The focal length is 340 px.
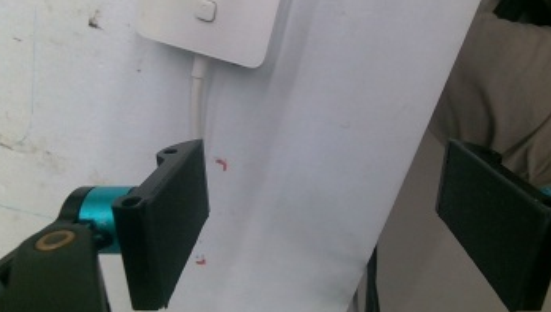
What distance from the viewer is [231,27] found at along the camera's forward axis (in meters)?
0.22

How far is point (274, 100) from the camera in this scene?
0.26m

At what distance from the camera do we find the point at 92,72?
0.860 feet

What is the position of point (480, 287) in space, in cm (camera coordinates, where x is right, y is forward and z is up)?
(64.7, 104.3, -41.5)

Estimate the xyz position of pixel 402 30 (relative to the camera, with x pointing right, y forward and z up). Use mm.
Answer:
(91, 241, 89)

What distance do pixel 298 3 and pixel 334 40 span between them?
0.117ft

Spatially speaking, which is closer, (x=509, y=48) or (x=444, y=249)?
(x=509, y=48)

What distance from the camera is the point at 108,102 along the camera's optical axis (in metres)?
0.27

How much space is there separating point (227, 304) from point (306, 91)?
21.2cm

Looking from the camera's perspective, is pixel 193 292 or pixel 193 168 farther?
pixel 193 292

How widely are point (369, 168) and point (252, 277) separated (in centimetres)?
14.6

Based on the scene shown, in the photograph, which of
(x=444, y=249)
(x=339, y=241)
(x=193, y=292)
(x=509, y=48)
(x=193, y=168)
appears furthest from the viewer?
(x=444, y=249)

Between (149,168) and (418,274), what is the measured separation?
0.99m

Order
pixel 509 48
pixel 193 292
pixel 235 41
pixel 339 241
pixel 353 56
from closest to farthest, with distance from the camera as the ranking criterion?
pixel 235 41 → pixel 353 56 → pixel 339 241 → pixel 193 292 → pixel 509 48

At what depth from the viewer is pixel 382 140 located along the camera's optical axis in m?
0.27

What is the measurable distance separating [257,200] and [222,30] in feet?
0.45

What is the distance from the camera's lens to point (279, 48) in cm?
25.0

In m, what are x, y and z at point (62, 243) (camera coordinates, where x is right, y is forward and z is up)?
(-0.041, 0.067, -0.017)

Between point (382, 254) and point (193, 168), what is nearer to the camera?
point (193, 168)

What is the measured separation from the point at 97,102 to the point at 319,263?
0.23 meters

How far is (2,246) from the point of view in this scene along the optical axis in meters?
0.32

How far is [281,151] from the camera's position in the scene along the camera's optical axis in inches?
10.81

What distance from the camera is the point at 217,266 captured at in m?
0.31
